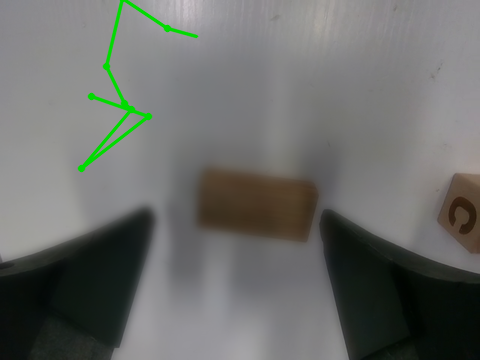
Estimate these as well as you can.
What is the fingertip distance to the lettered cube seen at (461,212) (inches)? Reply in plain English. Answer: It's 4.4 inches.
